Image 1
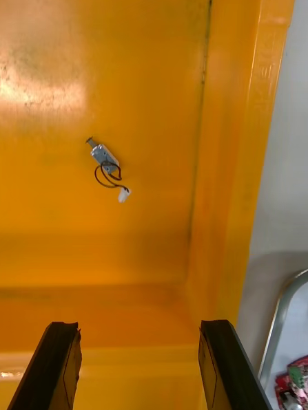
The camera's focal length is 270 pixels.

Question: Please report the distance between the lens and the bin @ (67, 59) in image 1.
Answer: 0.179 metres.

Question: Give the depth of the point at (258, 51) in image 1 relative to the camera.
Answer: 0.130 metres.

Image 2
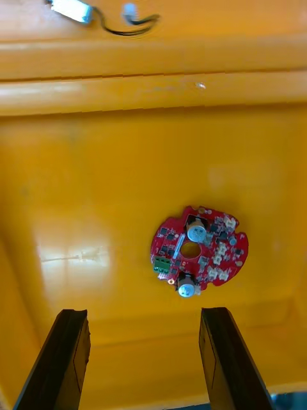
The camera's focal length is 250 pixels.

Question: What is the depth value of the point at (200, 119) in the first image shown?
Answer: 0.203 metres.

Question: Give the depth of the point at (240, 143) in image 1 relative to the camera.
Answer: 0.145 metres.

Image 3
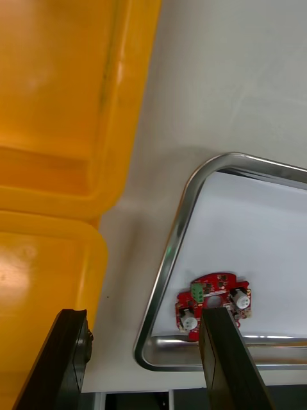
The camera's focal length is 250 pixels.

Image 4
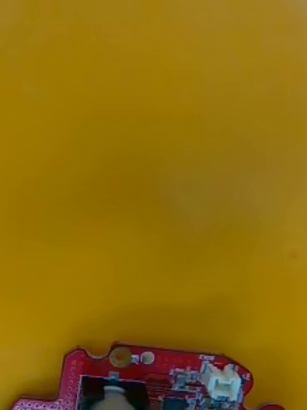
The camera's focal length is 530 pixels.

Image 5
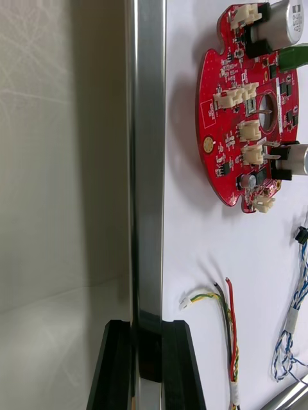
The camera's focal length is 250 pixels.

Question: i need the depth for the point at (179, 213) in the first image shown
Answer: 0.229 metres.

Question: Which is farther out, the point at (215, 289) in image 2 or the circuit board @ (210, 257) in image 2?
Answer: The point at (215, 289) in image 2.

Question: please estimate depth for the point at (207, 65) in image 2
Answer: 0.120 metres.

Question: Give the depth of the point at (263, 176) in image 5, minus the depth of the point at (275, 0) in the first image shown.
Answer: 0.045 metres.

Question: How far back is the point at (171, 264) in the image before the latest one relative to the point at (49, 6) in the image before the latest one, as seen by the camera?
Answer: 0.024 metres.

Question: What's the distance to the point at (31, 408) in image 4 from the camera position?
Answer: 0.136 metres.

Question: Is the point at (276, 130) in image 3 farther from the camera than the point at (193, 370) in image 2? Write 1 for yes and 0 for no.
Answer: 0

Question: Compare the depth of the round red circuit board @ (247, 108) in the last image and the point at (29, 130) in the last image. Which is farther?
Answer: The round red circuit board @ (247, 108) in the last image.

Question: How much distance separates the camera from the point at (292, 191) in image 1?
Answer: 0.234 metres.

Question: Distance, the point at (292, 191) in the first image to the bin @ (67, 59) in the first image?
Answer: 0.204 metres.

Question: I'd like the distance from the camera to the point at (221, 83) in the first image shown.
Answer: 0.167 metres.

